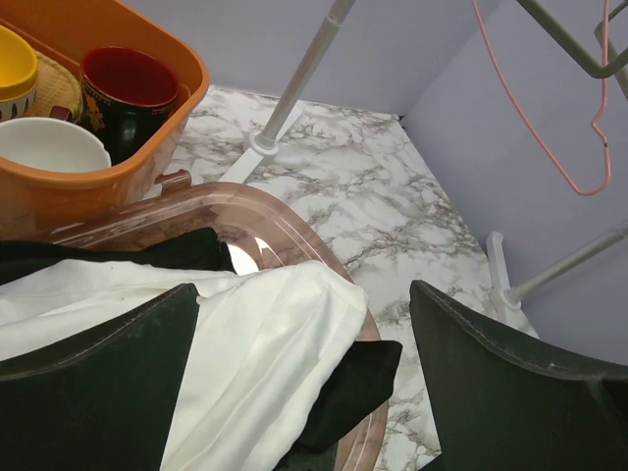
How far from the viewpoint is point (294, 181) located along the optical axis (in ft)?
2.253

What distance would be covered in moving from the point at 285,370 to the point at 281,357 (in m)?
0.011

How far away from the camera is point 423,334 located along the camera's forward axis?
0.412ft

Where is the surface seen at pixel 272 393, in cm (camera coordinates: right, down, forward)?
(-3.4, 11.7, 29.3)

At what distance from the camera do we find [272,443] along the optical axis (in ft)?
0.960

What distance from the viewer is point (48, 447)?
0.069m

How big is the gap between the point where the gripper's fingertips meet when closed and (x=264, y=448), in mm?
198

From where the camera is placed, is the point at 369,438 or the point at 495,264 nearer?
the point at 369,438

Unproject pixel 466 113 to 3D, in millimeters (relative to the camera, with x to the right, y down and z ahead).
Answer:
(368, -311, 937)

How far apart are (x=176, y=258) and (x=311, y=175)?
364 millimetres

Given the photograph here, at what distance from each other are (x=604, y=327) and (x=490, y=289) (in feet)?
0.733

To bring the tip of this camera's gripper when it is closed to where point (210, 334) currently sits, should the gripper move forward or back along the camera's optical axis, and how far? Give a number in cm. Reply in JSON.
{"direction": "forward", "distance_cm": 15.3}

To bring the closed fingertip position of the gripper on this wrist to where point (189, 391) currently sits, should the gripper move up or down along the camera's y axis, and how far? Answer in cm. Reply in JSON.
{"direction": "down", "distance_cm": 8.9}

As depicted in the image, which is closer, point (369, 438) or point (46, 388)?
point (46, 388)

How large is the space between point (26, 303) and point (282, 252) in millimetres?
273

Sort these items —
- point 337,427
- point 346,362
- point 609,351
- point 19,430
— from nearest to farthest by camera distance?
point 19,430 < point 337,427 < point 346,362 < point 609,351

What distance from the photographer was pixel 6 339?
234 mm

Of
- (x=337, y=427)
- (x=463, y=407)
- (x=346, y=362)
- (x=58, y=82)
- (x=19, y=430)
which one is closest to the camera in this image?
(x=19, y=430)

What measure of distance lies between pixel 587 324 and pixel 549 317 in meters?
0.071

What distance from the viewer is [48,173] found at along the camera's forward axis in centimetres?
29.1

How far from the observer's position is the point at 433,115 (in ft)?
3.318

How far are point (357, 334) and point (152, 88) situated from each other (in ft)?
1.256

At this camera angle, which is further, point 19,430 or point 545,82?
point 545,82

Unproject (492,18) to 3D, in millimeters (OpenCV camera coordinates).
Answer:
(401, -507, 868)

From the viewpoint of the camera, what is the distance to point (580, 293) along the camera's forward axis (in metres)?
0.779

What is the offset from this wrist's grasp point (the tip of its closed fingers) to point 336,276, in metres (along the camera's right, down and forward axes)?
(0.028, 0.021, 0.273)

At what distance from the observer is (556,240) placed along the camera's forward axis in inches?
31.71
